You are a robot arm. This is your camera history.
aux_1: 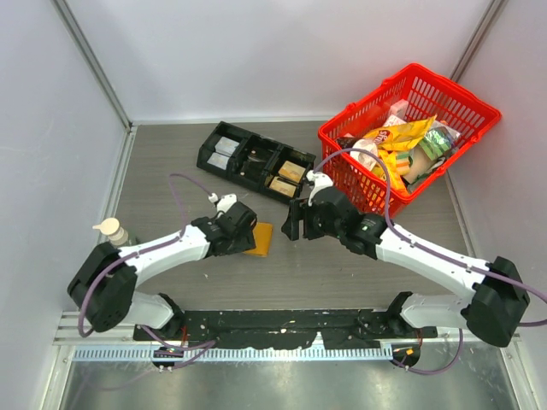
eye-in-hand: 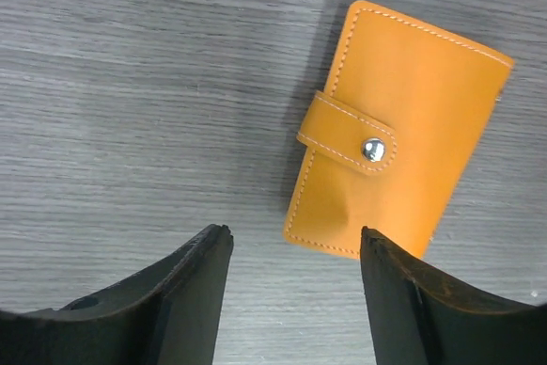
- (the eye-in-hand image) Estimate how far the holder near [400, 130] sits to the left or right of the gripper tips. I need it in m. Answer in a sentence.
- The side-to-side move that centers the gripper on the holder near [400, 130] is 0.044 metres right.
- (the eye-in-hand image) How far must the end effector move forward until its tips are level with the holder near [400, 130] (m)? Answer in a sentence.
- For the fingertips to be even with the holder near [400, 130], the arm must advance 0.035 metres.
